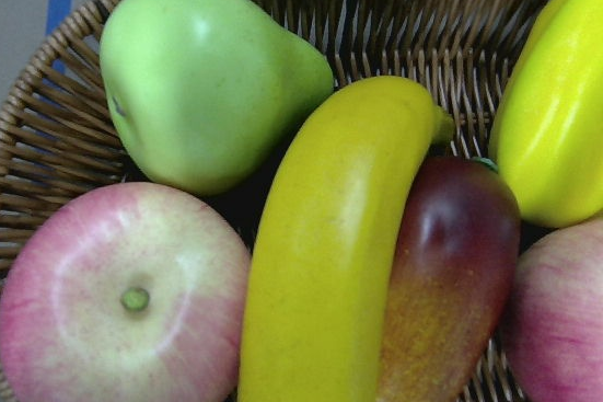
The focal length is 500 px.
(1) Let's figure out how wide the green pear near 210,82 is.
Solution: approx. 2.7 in
